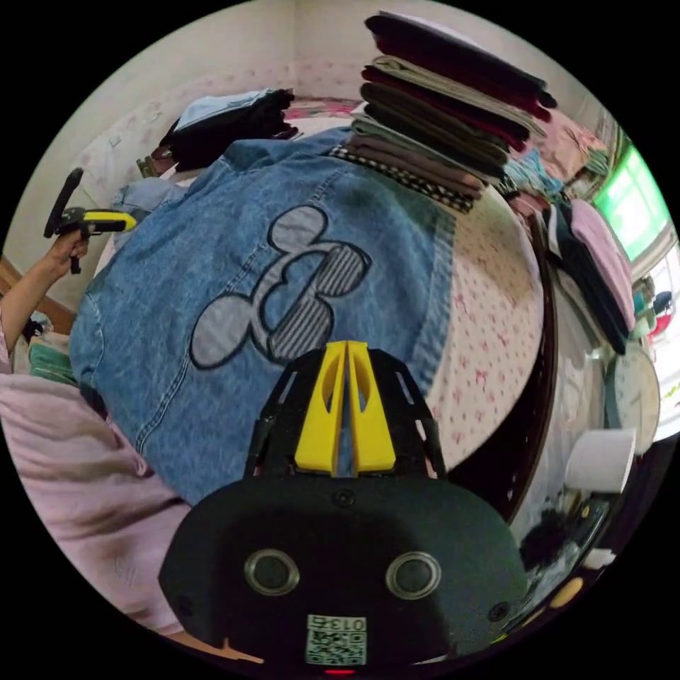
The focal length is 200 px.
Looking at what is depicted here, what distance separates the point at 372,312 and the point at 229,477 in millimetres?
282

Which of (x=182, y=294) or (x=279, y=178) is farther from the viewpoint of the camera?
(x=279, y=178)

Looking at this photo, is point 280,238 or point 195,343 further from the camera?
point 280,238

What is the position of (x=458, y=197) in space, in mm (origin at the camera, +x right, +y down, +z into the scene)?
(278, -347, 343)

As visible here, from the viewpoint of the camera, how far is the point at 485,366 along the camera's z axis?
0.857 feet

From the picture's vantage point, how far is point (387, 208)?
30.7 cm

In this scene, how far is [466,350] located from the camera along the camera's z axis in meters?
0.267

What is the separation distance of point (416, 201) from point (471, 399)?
36.9cm

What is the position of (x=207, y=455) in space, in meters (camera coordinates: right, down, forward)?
(-0.166, 0.138, 0.192)

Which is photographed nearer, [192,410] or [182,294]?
[192,410]

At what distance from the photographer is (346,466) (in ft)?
0.633

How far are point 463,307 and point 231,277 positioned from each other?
37.3 cm

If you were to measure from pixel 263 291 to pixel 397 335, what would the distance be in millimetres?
195

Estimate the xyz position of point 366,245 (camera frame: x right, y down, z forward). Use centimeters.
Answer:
(4.1, -15.8, 29.3)

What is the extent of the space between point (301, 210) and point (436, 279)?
26.6cm

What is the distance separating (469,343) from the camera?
270 millimetres

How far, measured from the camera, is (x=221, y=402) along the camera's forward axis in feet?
0.708

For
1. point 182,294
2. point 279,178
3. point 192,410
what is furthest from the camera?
point 279,178

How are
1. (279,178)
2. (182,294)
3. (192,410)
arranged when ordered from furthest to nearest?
(279,178), (182,294), (192,410)

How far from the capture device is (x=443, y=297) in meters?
0.272

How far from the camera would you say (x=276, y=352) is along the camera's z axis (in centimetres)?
23.9

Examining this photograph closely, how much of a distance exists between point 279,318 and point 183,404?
0.586 ft

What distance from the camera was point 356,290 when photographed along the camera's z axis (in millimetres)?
271
